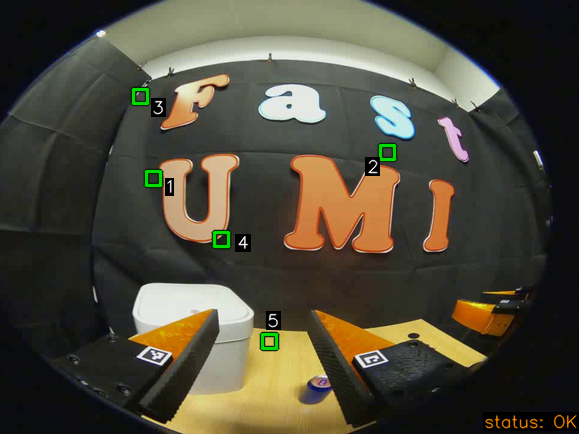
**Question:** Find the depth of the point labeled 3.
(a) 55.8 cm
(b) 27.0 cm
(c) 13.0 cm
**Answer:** a

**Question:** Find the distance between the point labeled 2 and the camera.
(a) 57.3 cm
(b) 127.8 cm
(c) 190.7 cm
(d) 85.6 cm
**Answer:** a

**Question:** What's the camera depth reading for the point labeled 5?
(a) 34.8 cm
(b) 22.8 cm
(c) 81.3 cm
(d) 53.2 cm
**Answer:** d

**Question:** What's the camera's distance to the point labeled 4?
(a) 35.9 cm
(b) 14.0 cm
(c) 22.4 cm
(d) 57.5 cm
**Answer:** d

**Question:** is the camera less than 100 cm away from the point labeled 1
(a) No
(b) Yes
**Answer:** b

